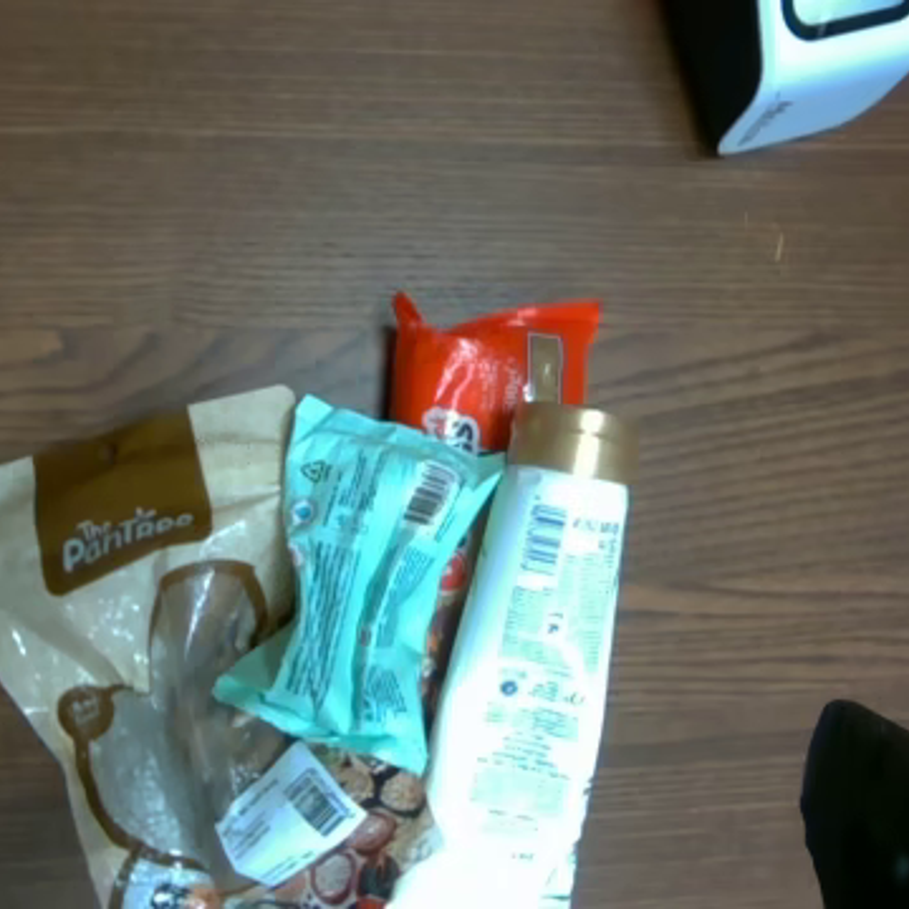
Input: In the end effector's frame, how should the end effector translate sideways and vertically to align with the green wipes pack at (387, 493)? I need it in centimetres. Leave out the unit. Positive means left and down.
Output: [-1.0, 7.7]
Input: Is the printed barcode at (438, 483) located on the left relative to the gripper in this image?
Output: Nope.
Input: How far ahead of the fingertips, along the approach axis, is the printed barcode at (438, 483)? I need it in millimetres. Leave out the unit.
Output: 208
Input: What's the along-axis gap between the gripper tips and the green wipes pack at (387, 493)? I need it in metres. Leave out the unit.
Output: 0.203
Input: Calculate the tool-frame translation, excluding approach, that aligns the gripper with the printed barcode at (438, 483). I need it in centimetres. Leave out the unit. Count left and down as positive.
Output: [-3.0, 7.5]
